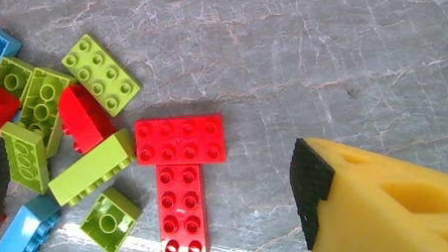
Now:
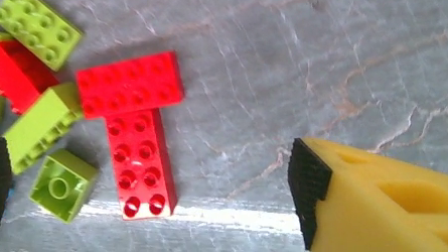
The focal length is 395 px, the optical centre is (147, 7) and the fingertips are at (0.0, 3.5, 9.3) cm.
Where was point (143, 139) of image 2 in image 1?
[189, 190]
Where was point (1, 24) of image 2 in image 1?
[69, 69]
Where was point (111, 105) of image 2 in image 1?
[163, 156]
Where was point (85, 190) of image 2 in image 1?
[131, 227]
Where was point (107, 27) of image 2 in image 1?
[163, 84]
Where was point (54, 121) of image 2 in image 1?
[114, 164]
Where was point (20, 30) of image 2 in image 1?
[86, 77]
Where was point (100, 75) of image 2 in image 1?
[156, 127]
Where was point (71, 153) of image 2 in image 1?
[118, 192]
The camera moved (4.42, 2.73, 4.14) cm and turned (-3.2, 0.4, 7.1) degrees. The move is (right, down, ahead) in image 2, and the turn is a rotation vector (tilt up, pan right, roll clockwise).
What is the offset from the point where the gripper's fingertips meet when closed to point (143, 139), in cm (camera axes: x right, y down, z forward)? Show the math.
In image 1: (189, 190)
Lens distortion: small
Corrected for the turn = (189, 190) rotated by (3.2, -0.4, -7.1) degrees = (206, 158)
Parallax in x = 206 − 143 = 63 px
Pixels from centre = 206 − 147 = 59 px
Depth = (focal length × move right − pixels from centre × move ahead) ÷ parallax = (395 × 4.42 − 59 × 4.14) ÷ 63 = (1745.9 − 244.26) ÷ 63 = 1501.64 ÷ 63 = 23.8 cm
Right of the camera = (x − centre x) × depth ÷ focal length = (143 − 147) × 23.8 ÷ 395 = -0.2 cm
Down from the camera = (y − centre y) × depth ÷ focal length = (139 − 7) × 23.8 ÷ 395 = 8.0 cm
Offset = (right, down, depth) − fingertips = (-0.2, 8.0, 23.8) − (0.0, 3.5, 9.3) = (-0.2, 4.5, 14.5) cm
Between the fingers? no
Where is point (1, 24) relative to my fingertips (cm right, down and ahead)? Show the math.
In image 1: (69, 69)
Lens distortion: small
Corrected for the turn = (69, 69) rotated by (3.2, -0.4, -7.1) degrees = (74, 56)
Parallax in x = 74 − 1 = 73 px
Pixels from centre = 74 − 147 = -73 px
Depth = (focal length × move right − pixels from centre × move ahead) ÷ parallax = (395 × 4.42 − (-73) × 4.14) ÷ 73 = (1745.9 − (-302.22)) ÷ 73 = 2048.12 ÷ 73 = 28.1 cm
Right of the camera = (x − centre x) × depth ÷ focal length = (1 − 147) × 28.1 ÷ 395 = -10.4 cm
Down from the camera = (y − centre y) × depth ÷ focal length = (24 − 7) × 28.1 ÷ 395 = 1.2 cm
Offset = (right, down, depth) − fingertips = (-10.4, 1.2, 28.1) − (0.0, 3.5, 9.3) = (-10.4, -2.3, 18.8) cm
Between the fingers? no
